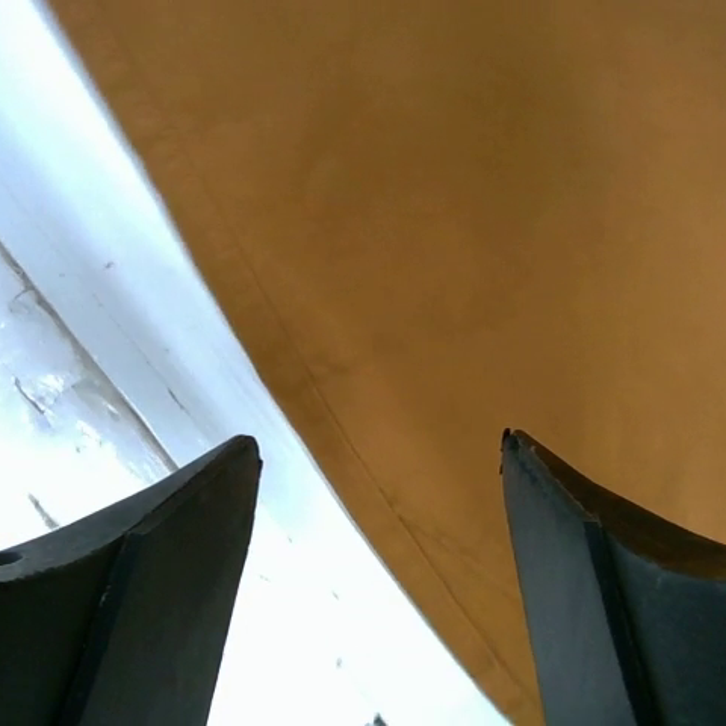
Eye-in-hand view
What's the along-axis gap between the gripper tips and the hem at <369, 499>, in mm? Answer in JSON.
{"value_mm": 38}
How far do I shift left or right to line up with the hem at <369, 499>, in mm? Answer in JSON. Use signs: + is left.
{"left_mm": 8}
